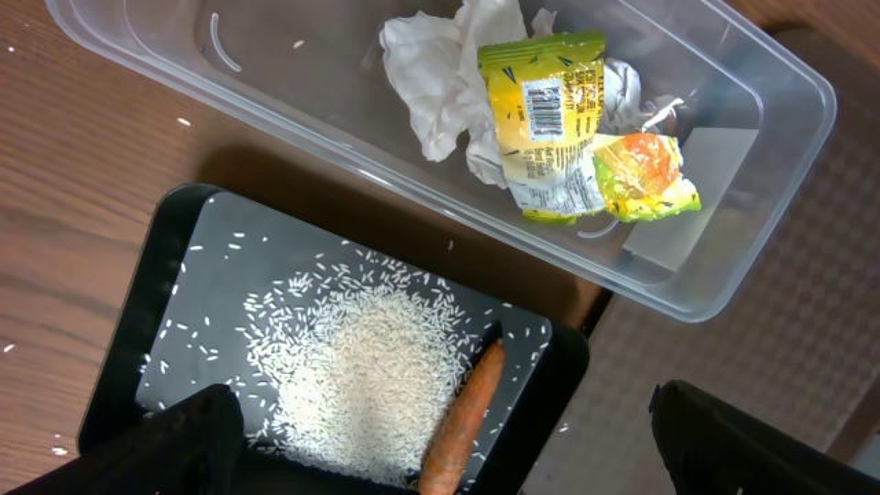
Query: Give the straight-line distance between the carrot at column 454, row 440 and the tool tip. Use a full sentence.
Result: From the end effector fingertips to the carrot at column 454, row 440 it is 0.237 m.
Query: Give the straight-line distance between the black tray at column 202, row 212 and the tool tip. Use a full sentence.
Result: From the end effector fingertips to the black tray at column 202, row 212 it is 0.229 m.
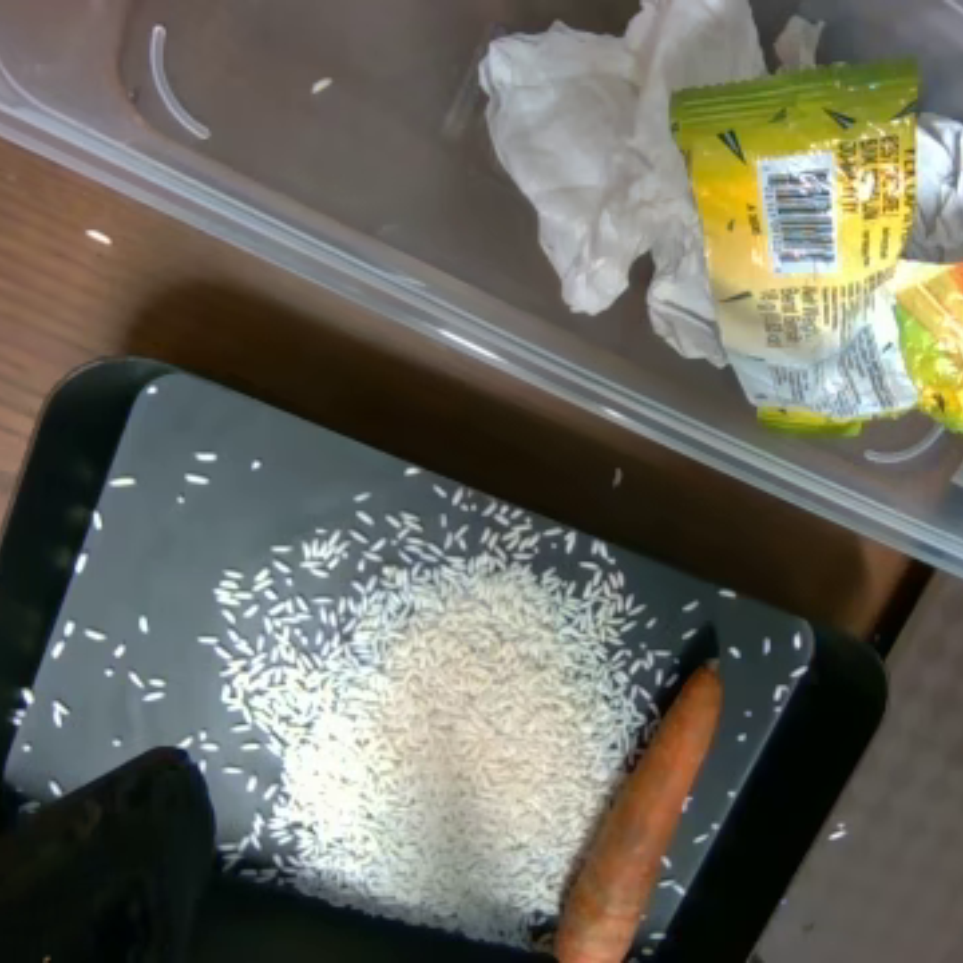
Query: Give the straight-line distance between the black tray at column 135, row 413 and the tool tip. Use a full sentence.
Result: From the end effector fingertips to the black tray at column 135, row 413 it is 0.229 m.
Query: Give the straight-line distance between the carrot at column 624, row 860 and the tool tip. Use a full sentence.
Result: From the end effector fingertips to the carrot at column 624, row 860 it is 0.239 m.
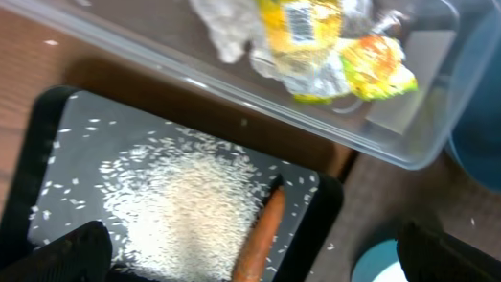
Query: Give the straight-line distance between the carrot at column 256, row 248 and the tool tip. Use a full sentence.
Result: From the end effector fingertips to the carrot at column 256, row 248 it is 0.231 m.
Query: Give the straight-line distance between the black tray at column 13, row 246 and the tool tip. Use a full sentence.
Result: From the end effector fingertips to the black tray at column 13, row 246 it is 0.280 m.
